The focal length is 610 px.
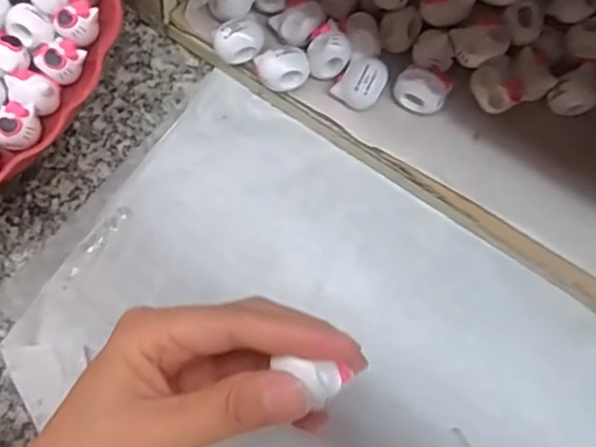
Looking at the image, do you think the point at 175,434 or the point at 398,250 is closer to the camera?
the point at 175,434

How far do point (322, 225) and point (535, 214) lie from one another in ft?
0.338

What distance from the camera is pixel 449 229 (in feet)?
1.054

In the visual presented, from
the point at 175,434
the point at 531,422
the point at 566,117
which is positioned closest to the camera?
the point at 175,434

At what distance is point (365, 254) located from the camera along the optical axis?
31.2 centimetres

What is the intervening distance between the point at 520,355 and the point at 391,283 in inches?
2.66

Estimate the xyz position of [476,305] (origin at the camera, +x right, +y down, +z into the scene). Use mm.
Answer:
(86, 39, 309)

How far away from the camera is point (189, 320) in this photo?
0.205 metres

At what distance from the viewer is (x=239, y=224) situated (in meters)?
0.309

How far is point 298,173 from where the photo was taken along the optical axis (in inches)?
12.63

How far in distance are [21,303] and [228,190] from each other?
0.381 ft

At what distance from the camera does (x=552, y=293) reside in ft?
1.043

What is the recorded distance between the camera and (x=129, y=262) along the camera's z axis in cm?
29.6

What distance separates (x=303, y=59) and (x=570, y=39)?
0.134 metres

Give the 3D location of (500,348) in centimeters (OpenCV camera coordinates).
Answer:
(9.5, 5.9, 30.4)

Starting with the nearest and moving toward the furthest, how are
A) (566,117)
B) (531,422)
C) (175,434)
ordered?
(175,434) < (531,422) < (566,117)

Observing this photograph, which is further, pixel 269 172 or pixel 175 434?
pixel 269 172

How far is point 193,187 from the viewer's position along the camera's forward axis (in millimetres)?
308

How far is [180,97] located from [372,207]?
4.67 inches

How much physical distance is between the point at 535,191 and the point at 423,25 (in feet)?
0.330

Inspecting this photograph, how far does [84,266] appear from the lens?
0.290 meters

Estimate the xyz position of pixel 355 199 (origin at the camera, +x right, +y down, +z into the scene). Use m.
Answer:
(0.029, -0.013, 0.320)
